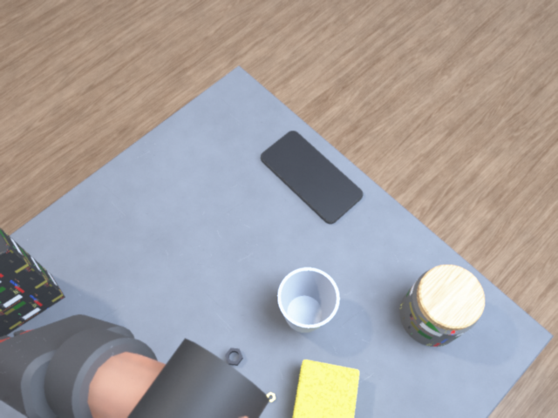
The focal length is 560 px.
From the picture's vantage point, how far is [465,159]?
5.236 feet

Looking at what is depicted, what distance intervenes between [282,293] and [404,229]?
0.700 ft

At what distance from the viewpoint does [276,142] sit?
830mm

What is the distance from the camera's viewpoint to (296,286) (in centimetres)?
70.6

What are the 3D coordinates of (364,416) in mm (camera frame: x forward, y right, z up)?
(680, 104, -251)

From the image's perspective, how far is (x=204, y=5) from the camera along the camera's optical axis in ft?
5.952

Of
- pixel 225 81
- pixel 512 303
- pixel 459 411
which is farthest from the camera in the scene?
pixel 225 81

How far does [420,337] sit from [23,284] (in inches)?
18.66

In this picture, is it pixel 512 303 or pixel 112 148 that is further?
pixel 112 148

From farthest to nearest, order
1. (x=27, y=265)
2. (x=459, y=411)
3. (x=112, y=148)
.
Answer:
(x=112, y=148) → (x=459, y=411) → (x=27, y=265)

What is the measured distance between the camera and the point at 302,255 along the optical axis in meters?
0.765

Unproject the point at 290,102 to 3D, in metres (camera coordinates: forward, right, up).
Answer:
(1.664, 0.035, 0.316)

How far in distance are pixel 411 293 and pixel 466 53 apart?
130.1 cm

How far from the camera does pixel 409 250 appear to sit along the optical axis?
0.772 meters

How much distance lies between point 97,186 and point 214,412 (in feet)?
1.903

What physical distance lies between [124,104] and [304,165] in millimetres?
996

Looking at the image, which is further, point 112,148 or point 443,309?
point 112,148

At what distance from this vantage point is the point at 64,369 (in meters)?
0.347

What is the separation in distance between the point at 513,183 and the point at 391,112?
1.305ft

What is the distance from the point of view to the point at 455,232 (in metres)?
1.501

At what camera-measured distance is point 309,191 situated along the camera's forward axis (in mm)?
797

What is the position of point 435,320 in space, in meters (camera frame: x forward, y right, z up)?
(0.635, 0.176, -0.125)
